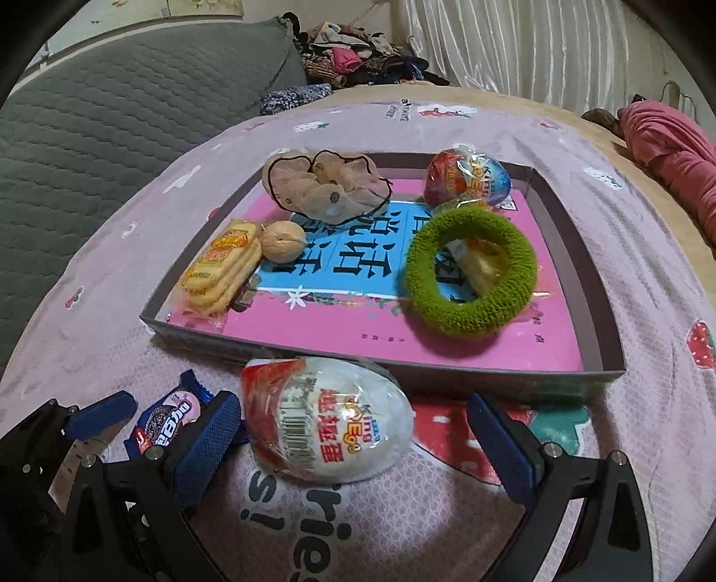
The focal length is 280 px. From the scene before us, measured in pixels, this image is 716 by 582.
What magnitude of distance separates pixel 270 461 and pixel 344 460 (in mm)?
31

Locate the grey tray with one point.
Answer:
(600, 286)

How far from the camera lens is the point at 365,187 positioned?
213 millimetres

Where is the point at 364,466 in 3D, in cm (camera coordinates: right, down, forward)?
(0.3, 5.7, 9.1)

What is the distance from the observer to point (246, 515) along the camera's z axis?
0.099 meters

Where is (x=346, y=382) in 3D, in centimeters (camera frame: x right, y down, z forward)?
(-0.3, 2.5, 9.6)

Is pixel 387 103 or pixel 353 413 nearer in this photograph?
pixel 353 413

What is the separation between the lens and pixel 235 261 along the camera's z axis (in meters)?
0.185

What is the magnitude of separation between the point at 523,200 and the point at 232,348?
0.280 metres

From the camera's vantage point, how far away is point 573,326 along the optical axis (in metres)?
0.133

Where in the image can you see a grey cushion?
(112, 112)

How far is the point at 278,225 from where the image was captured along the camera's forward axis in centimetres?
19.2

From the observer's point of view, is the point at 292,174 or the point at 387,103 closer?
the point at 292,174

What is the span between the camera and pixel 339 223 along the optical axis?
0.711ft

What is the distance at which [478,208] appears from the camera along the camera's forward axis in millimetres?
140

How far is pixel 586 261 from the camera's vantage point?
0.136 metres

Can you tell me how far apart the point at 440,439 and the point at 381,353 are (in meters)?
0.056

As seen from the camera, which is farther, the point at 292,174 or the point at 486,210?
the point at 292,174

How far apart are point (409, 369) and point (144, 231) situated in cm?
40.5
